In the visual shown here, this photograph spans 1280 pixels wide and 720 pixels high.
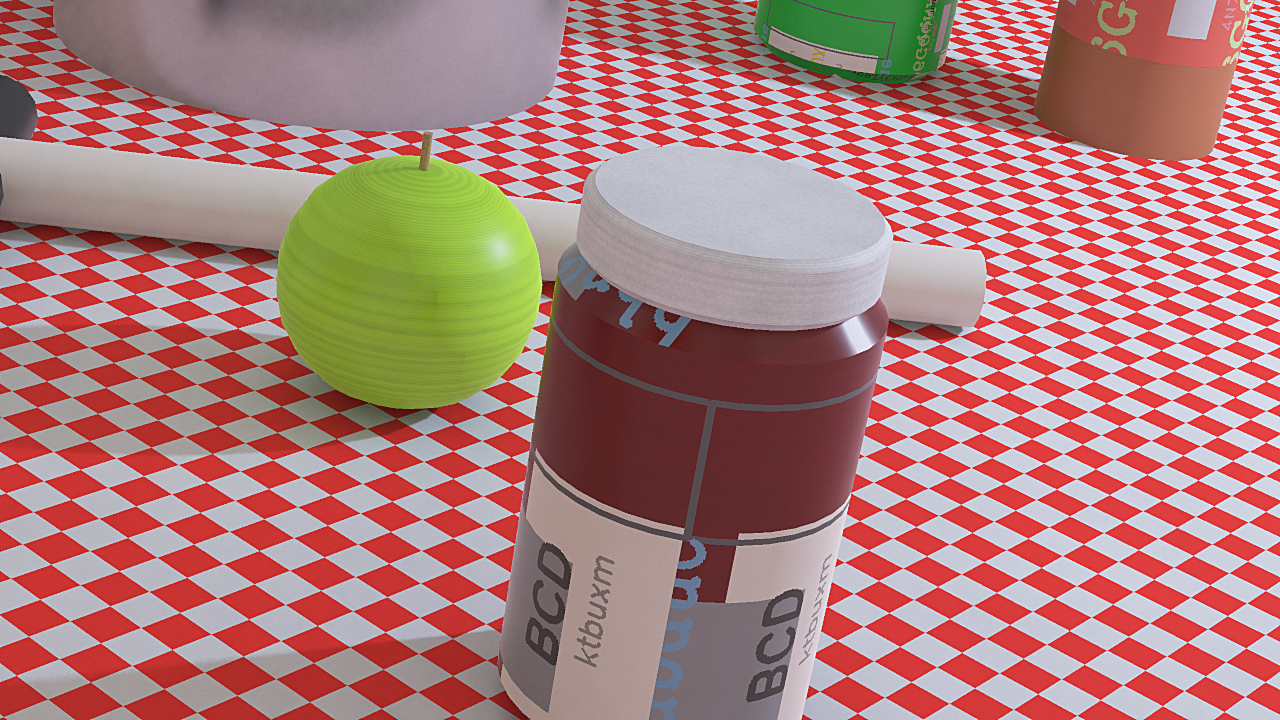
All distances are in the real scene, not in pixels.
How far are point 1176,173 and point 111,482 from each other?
1.657 ft

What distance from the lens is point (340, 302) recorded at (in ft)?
1.942

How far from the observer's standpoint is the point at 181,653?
0.504 meters

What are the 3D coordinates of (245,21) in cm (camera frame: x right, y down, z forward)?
(-13.6, -11.7, 79.8)

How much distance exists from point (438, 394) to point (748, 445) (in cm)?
17.3

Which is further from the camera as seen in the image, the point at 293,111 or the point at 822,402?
the point at 293,111

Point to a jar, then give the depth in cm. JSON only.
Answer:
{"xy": [694, 439], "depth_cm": 45.1}

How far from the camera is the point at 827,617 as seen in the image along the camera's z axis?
0.562 metres

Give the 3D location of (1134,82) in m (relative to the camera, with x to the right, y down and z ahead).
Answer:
(0.197, -0.110, 0.922)

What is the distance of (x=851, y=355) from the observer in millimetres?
454

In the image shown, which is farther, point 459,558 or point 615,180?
point 459,558

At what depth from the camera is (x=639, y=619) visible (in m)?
0.469

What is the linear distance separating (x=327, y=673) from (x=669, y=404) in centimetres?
11.1

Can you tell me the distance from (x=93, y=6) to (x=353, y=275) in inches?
11.27

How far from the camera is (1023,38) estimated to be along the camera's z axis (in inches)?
42.13

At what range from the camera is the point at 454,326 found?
23.38 inches

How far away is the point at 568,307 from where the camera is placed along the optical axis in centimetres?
46.1

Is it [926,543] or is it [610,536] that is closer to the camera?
[610,536]
